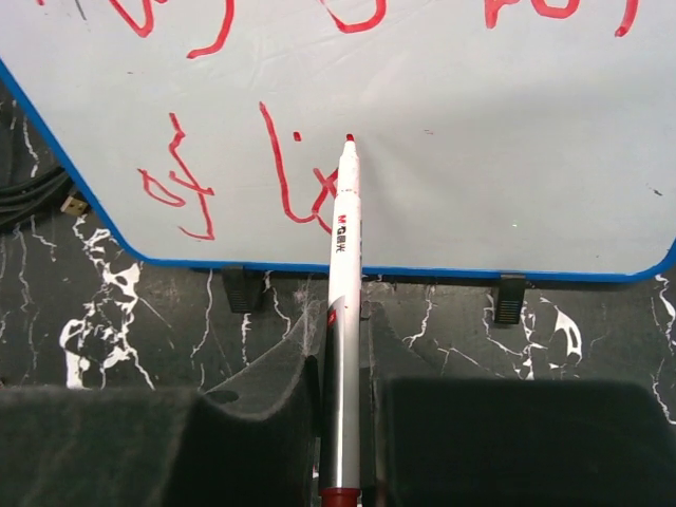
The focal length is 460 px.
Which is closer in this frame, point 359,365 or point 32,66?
point 359,365

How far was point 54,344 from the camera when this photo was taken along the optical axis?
1.044 feet

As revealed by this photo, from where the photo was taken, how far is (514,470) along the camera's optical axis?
29 millimetres

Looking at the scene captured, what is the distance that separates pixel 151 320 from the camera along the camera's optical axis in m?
0.30

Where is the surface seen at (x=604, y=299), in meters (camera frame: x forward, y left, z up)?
(0.243, -0.149, -0.026)

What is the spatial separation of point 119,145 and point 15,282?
7.14 inches

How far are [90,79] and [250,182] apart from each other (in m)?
0.08

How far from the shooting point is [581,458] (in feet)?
0.10

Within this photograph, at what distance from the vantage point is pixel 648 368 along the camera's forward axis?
0.23 m

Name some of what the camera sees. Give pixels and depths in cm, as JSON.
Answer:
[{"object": "whiteboard", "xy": [513, 158], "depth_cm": 18.6}, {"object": "white marker", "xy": [344, 243], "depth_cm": 14.9}]

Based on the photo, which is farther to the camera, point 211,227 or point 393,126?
point 211,227

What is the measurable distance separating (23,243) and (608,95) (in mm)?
369

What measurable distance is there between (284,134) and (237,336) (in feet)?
0.47

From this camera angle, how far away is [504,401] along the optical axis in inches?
1.28

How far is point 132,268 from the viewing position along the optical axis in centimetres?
31.4

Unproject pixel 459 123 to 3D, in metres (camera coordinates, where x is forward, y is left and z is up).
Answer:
(0.179, -0.049, 0.052)

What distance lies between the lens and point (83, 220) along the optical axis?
328mm
